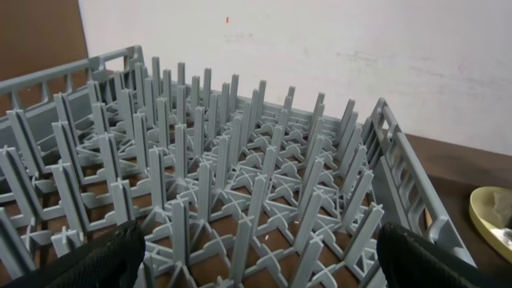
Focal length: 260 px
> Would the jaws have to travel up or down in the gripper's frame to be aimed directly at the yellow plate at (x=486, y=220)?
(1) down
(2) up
1
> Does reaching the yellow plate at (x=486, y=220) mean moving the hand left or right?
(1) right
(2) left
1
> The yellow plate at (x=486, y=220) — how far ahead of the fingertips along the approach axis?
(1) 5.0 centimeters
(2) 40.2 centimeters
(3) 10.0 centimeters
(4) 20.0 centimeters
4
